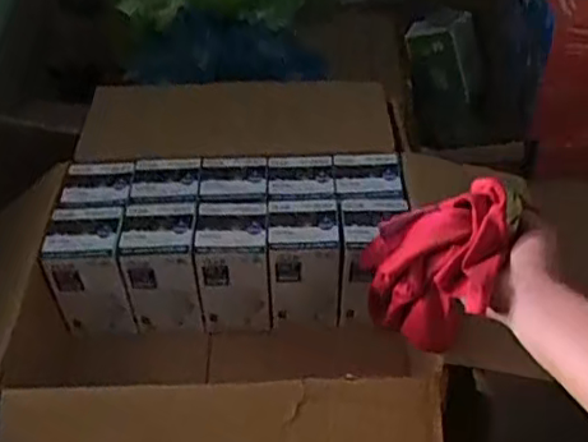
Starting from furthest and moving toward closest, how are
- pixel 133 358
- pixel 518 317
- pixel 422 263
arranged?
1. pixel 133 358
2. pixel 422 263
3. pixel 518 317

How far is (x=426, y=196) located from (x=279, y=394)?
45.3 cm

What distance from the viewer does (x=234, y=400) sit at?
72.5 centimetres

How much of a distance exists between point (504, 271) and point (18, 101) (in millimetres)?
1006

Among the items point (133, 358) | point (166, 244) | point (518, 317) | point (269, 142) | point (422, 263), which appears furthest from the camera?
point (269, 142)

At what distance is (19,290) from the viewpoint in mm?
883

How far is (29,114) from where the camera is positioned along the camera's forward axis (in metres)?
1.36

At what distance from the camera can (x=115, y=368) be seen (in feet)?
3.10

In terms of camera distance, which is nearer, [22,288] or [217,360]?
[22,288]

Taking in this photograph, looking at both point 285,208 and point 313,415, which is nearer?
point 313,415

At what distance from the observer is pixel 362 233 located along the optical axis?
2.819 feet

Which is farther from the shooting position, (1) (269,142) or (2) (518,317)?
(1) (269,142)

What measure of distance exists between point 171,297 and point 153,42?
1.985ft

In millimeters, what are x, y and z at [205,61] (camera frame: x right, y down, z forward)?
(-164, -297, 1384)

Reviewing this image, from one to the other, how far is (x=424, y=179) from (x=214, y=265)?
0.33 meters

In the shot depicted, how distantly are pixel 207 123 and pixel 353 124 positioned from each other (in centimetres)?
24.5

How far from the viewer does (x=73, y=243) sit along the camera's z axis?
0.86 meters

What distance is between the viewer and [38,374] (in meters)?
0.91

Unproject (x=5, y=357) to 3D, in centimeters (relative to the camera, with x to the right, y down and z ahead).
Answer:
(-34.6, 16.3, 89.8)

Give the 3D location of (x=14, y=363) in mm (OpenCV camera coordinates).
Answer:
(-336, 171, 901)

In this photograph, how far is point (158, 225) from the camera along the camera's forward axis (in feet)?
2.90

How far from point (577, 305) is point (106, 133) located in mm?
868

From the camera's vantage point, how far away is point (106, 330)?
0.92 metres
